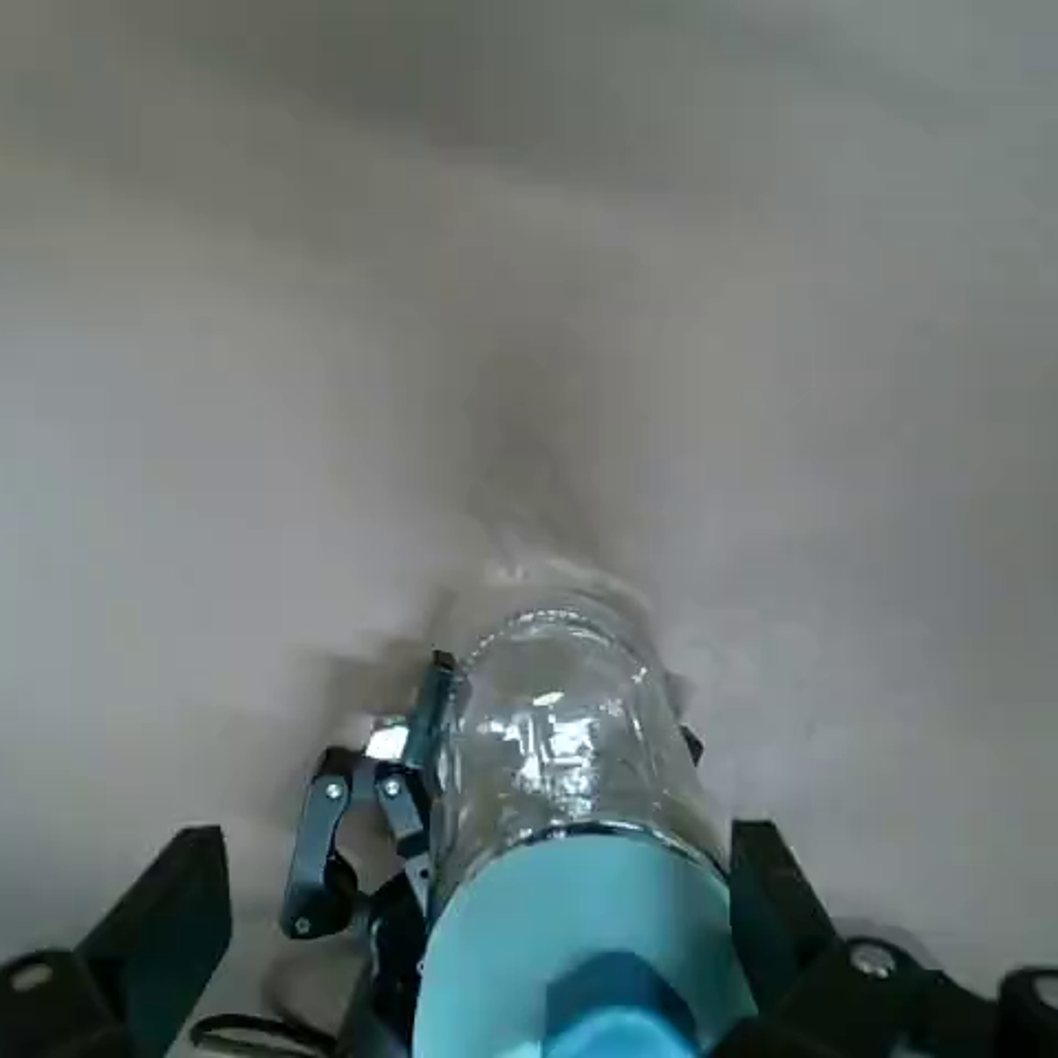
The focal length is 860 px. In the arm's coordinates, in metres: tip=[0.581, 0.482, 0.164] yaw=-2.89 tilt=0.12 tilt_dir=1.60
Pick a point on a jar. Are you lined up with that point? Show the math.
Jar: pixel (552, 739)
Going straight down, the gripper lands at: (520, 585)
Error right in the image ≈ 0.011 m
Error up in the image ≈ -0.004 m
Image right, in the arm's axes = (cos(yaw), sin(yaw)) = (cos(-2.89), sin(-2.89)) = (-0.969, -0.249)
Image up, in the arm's axes = (-sin(yaw), cos(yaw)) = (0.249, -0.969)
Move = error right × image right + error up × image up = 0.011 × (-0.969, -0.249) + (-0.004) × (0.249, -0.969) = (-0.012, 0.001) m
Target = tip + move = (0.581, 0.482) + (-0.012, 0.001) = (0.569, 0.483) m
Distance to move = √((-0.012)² + 0.001²) = 0.012 m
Lined up (within 0.02 m)? 0.012 < 0.02, so yes
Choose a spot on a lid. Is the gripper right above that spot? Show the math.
Lid: pixel (574, 951)
Going straight down, the gripper lands at: (520, 585)
Error right in the image ≈ 0.015 m
Error up in the image ≈ -0.008 m
Image right, in the arm's axes = (cos(yaw), sin(yaw)) = (cos(-2.89), sin(-2.89)) = (-0.969, -0.249)
Image up, in the arm's axes = (-sin(yaw), cos(yaw)) = (0.249, -0.969)
Move = error right × image right + error up × image up = 0.015 × (-0.969, -0.249) + (-0.008) × (0.249, -0.969) = (-0.017, 0.004) m
Target = tip + move = (0.581, 0.482) + (-0.017, 0.004) = (0.564, 0.486) m
Distance to move = √((-0.017)² + 0.004²) = 0.017 m
Lined up (within 0.02 m)? 0.017 < 0.02, so yes
